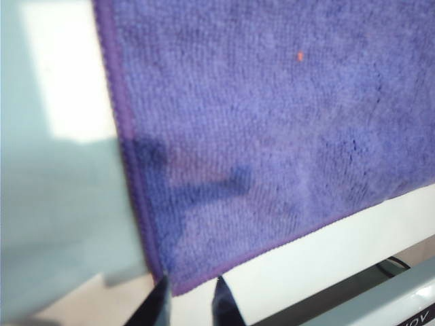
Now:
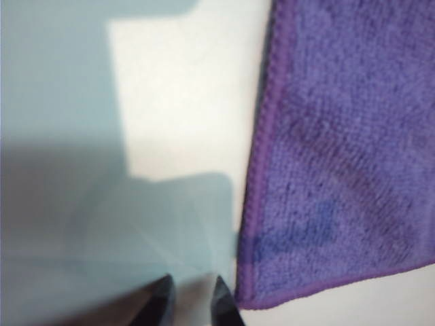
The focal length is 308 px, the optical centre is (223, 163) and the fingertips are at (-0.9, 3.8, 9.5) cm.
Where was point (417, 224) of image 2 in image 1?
[292, 200]
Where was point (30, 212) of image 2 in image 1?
out of view
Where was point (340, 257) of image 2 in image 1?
[238, 239]
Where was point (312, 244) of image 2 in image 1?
[208, 236]
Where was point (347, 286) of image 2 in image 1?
[253, 260]
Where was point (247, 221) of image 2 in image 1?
[143, 233]
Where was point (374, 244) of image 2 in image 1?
[265, 222]
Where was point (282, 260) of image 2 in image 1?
[187, 254]
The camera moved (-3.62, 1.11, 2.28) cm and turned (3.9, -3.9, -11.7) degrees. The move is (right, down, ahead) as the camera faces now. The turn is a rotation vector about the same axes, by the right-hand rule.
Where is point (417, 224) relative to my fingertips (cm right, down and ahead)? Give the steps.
Same point in image 1: (292, 200)
Lens distortion: small
Without the rotation = (292, 200) rotated by (-3.9, 3.9, 11.7) degrees = (304, 238)
Parallax in x = 304 - 417 = -113 px
Pixels from centre = 304 - 223 = 81 px
Depth = (focal length * move right - pixels from centre * move ahead) / parallax = (308 * (-3.62) - 81 * 2.28) / (-113) = (-1114.96 - 184.68) / (-113) = -1299.64 / (-113) = 11.5 cm
Right of the camera = (x - centre x) * depth / focal length = (417 - 223) * 11.5 / 308 = 7.2 cm
Down from the camera = (y - centre y) * depth / focal length = (224 - 163) * 11.5 / 308 = 2.3 cm
Offset = (right, down, depth) - fingertips = (7.2, 2.3, 11.5) - (-0.9, 3.8, 9.5) = (8.1, -1.5, 2.0) cm
If I closed now, would that point be between the fingertips? no
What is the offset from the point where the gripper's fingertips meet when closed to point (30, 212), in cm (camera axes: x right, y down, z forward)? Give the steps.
Same point in image 1: out of view, so can't triangulate
Depth by eye: about 7.7 cm
Right of the camera = (x - centre x) * depth / focal length = (30 - 223) * 7.7 / 308 = -4.8 cm
Down from the camera = (y - centre y) * depth / focal length = (212 - 163) * 7.7 / 308 = 1.2 cm
Offset = (right, down, depth) - fingertips = (-4.8, 1.2, 7.7) - (-0.9, 3.8, 9.5) = (-3.9, -2.6, -1.8) cm
If I closed now, would that point be between the fingertips? no
